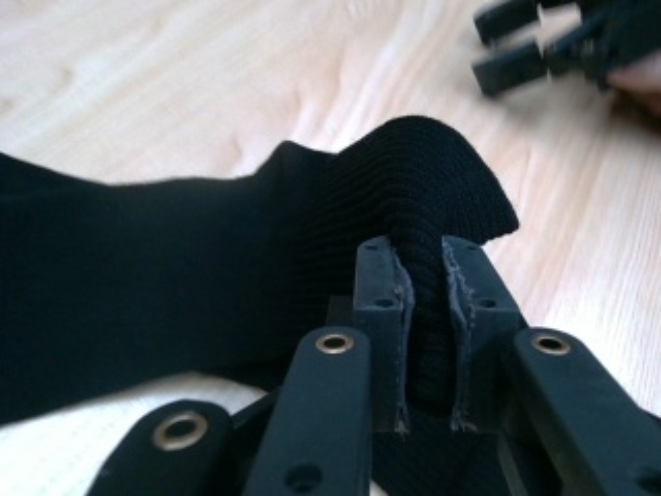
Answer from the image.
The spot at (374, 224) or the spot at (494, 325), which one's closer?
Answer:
the spot at (494, 325)
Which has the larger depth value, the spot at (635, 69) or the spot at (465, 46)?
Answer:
the spot at (465, 46)
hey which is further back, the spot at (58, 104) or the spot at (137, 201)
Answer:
the spot at (58, 104)
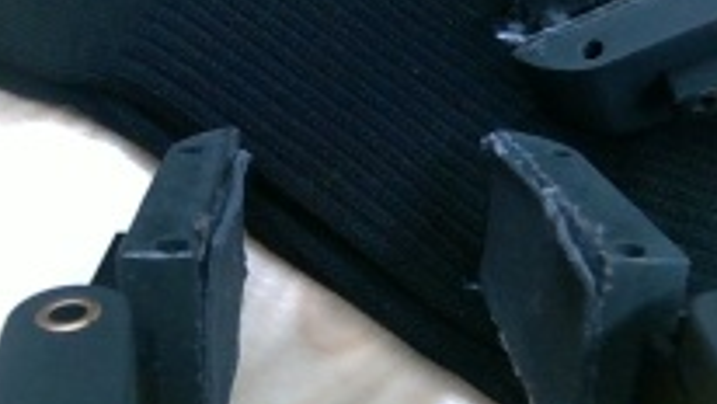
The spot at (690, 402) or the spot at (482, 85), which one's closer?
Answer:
the spot at (690, 402)
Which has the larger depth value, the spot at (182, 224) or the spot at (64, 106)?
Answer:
the spot at (64, 106)
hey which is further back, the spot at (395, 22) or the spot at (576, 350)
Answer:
the spot at (395, 22)
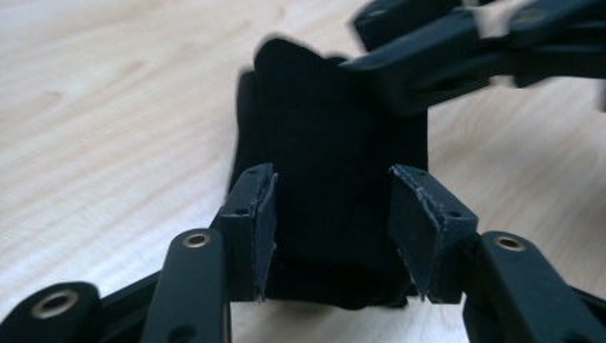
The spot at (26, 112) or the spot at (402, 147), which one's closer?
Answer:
the spot at (402, 147)
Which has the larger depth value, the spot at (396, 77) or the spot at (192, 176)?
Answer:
the spot at (192, 176)
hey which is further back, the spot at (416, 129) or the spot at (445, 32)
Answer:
the spot at (416, 129)
